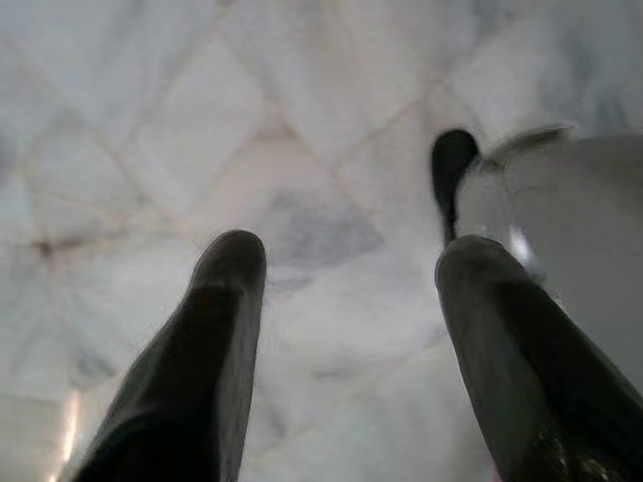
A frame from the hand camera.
Q: What's the distance from my viewpoint to the pale marble floor @ [302, 100], in cm?
A: 57.0 cm
Q: How much distance separates the camera from the spot at [217, 220], in cm?
A: 62.1 cm
Q: Which is at a greater distance from the camera, the spot at [572, 324] or the spot at [503, 100]?
A: the spot at [503, 100]
Q: In this picture, how far from the camera is the spot at [469, 113], in cm?
A: 55.6 cm
